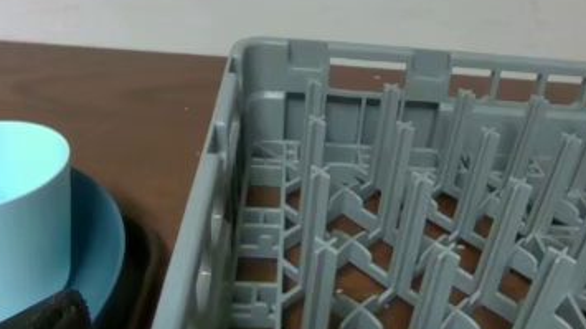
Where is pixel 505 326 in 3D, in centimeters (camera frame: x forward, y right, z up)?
(30.7, 12.5, -9.4)

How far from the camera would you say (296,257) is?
0.340 m

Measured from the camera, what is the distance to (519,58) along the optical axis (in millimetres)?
403

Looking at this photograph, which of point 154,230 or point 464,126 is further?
point 464,126

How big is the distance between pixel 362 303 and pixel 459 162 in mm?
167

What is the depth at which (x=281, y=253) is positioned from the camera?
0.332 m

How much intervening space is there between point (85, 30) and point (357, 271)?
1.410 feet

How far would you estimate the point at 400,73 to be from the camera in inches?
16.42

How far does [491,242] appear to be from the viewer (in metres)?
0.305

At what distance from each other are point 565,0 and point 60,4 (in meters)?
0.556

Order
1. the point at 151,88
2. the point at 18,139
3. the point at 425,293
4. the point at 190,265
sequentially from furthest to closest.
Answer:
the point at 151,88
the point at 18,139
the point at 425,293
the point at 190,265

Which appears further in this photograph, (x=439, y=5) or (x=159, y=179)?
(x=439, y=5)

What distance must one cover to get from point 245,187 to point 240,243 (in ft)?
0.179

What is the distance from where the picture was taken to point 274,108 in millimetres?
418

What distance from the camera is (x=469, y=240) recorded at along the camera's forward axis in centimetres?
35.7

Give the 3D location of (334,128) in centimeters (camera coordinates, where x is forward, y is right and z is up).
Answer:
(42.6, 3.4, 2.9)

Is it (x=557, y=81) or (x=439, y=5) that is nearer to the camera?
(x=557, y=81)

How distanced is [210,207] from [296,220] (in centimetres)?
13.5

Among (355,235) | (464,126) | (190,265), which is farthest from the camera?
(464,126)

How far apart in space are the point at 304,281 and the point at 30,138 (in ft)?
0.546

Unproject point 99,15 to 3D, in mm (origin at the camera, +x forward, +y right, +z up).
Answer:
(587, -206, 160)

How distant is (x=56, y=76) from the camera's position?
0.541m

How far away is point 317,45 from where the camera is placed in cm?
39.2
